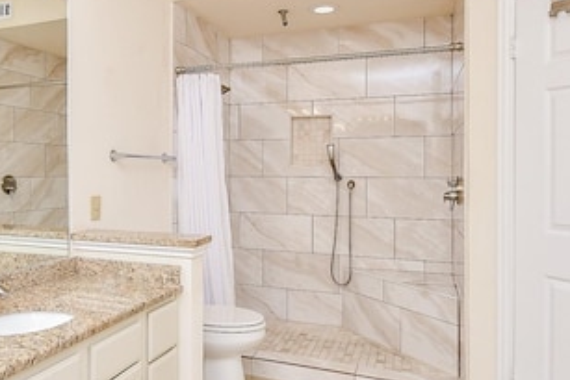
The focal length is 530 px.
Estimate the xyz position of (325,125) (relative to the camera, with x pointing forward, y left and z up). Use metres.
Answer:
(4.21, -0.29, 0.51)

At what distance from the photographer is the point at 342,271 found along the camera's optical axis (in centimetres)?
419

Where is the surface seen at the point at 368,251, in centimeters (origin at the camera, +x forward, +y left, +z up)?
(417, -58, -44)

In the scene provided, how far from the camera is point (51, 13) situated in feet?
6.72

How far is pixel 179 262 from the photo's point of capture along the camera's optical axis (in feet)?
7.11

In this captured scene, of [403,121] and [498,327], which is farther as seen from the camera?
[403,121]

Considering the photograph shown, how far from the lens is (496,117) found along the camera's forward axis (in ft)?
8.50

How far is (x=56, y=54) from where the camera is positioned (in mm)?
2104

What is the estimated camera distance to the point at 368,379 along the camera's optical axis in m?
3.12

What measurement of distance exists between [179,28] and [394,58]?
1631 mm

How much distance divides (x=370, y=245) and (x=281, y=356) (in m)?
1.21

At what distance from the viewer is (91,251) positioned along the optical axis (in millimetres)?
2220

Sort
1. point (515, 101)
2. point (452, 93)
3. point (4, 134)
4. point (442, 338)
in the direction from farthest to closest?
point (452, 93)
point (442, 338)
point (515, 101)
point (4, 134)

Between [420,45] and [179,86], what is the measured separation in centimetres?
184

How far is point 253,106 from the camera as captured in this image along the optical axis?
4.30 m

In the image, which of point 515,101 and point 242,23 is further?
point 242,23

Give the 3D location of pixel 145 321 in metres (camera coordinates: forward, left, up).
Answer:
(1.93, 0.52, -0.48)

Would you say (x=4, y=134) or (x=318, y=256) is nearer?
(x=4, y=134)

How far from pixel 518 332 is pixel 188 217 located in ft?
5.75

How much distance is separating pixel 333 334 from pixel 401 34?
222cm

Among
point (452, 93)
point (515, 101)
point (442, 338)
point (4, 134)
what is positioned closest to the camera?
point (4, 134)

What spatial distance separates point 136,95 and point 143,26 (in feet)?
1.35

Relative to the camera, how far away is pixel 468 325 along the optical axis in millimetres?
2744
